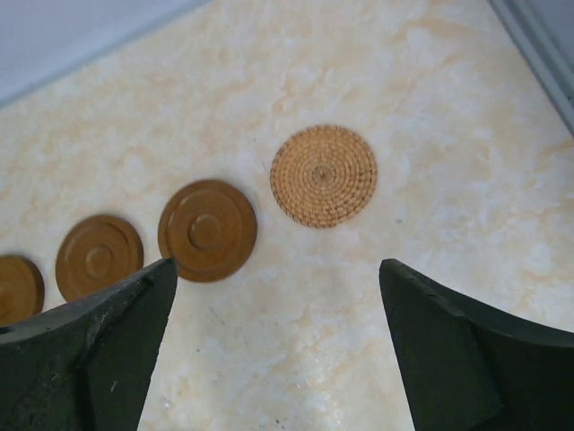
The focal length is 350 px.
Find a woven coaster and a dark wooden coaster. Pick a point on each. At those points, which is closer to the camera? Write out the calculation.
Woven coaster: at (324, 170), depth ≈ 35.6 cm
Dark wooden coaster: at (21, 277), depth ≈ 41.0 cm
Comparison: 35.6 < 41.0
Closer to the camera: woven coaster
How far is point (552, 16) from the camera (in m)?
0.33
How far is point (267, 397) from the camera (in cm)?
32.8
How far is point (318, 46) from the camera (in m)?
0.39
